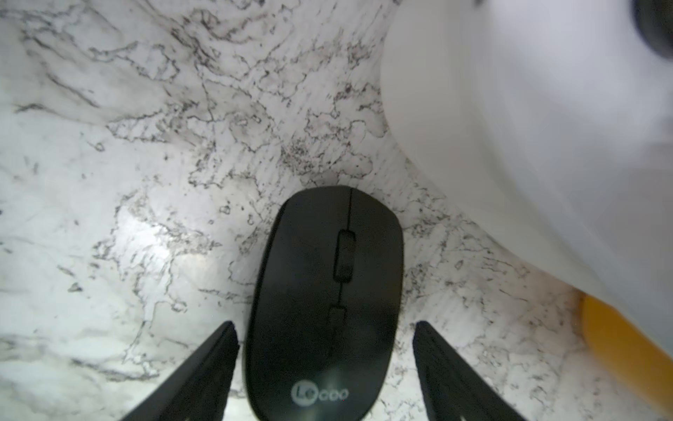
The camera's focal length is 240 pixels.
[request] How far from the camera would you say the spot at pixel [325, 132] is?
(A) 6.8 cm
(B) 4.4 cm
(C) 2.9 cm
(D) 10.4 cm
[reply] D
[request] How far from the camera would you say the spot at pixel [276, 63] is?
(A) 9.7 cm
(B) 2.7 cm
(C) 5.2 cm
[reply] A
[request] How far from the camera would you say the spot at pixel [570, 387] is?
(A) 24.7 cm
(B) 14.9 cm
[reply] B
[request] How far from the camera would you say the marble table @ [145, 182] is?
(A) 4.3 cm
(B) 6.4 cm
(C) 2.9 cm
(D) 9.4 cm
[reply] D
